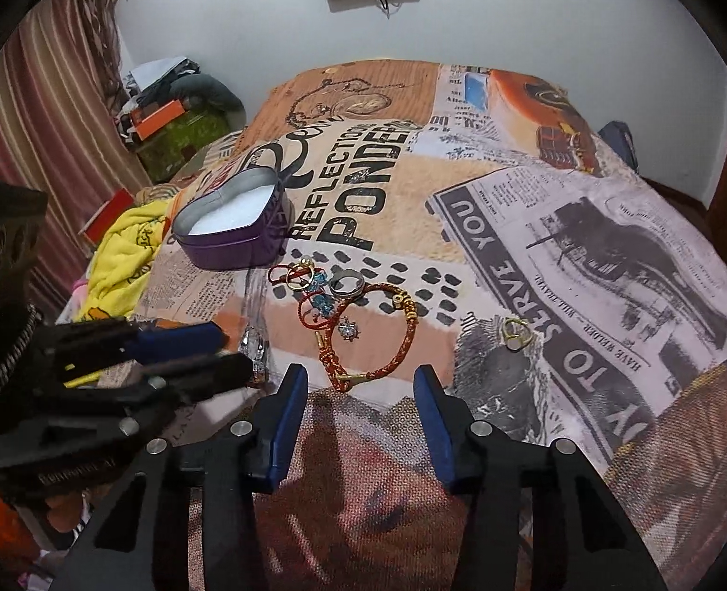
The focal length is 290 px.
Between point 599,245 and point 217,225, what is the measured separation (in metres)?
0.296

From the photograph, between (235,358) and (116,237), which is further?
(116,237)

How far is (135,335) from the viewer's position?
0.405 feet

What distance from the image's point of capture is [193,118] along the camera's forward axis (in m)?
1.216

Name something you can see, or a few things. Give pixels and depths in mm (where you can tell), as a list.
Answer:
- silver ring (348, 285)
- bedspread (580, 253): 166 mm
- crystal stud (350, 330): 164 mm
- striped curtain (45, 130)
- gold heart ring (516, 338)
- yellow blanket (123, 253): 415 mm

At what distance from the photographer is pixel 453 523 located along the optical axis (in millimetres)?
91

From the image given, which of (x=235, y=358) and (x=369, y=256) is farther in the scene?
(x=369, y=256)

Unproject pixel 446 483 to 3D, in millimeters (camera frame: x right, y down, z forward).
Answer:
(22, 50, 64)

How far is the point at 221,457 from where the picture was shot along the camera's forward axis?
61 millimetres

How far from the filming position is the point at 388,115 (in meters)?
0.458

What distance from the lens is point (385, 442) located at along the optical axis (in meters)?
0.121

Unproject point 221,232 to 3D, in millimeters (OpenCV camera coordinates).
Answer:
(-96, -43, 179)

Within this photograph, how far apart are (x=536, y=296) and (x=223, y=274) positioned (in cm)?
21.7

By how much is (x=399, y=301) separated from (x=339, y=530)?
0.127 meters

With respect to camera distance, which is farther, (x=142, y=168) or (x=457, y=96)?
(x=142, y=168)

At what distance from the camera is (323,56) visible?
1.095 m

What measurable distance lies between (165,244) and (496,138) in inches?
18.68

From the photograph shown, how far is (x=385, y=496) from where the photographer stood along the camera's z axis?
10.5cm
